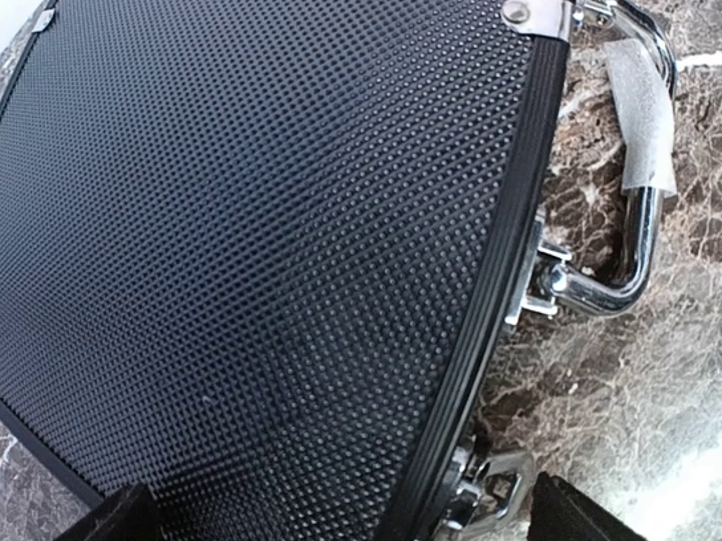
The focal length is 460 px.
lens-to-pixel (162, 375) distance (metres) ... 0.096
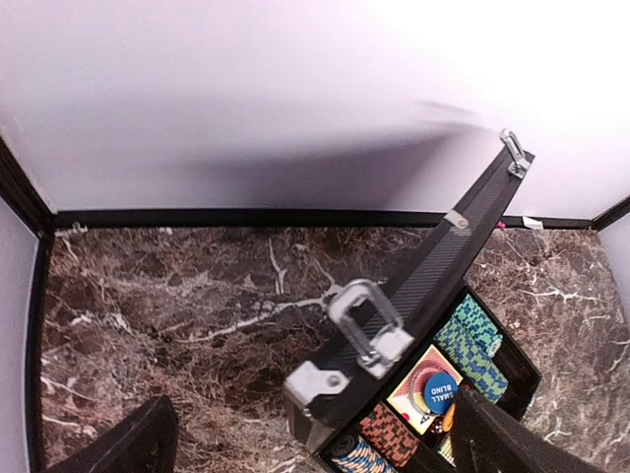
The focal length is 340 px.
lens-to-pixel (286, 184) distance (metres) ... 0.398
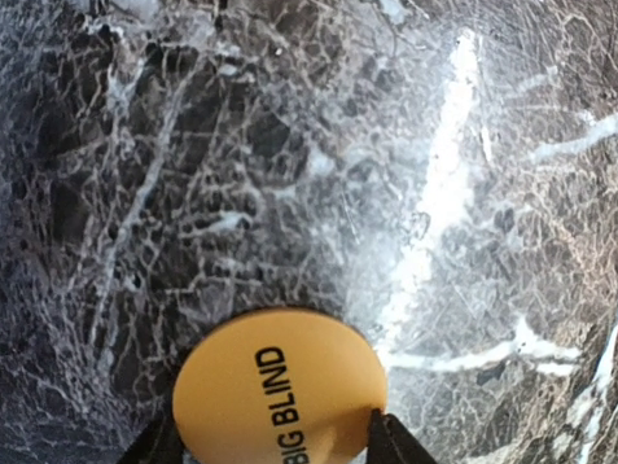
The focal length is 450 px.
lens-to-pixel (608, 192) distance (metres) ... 0.101
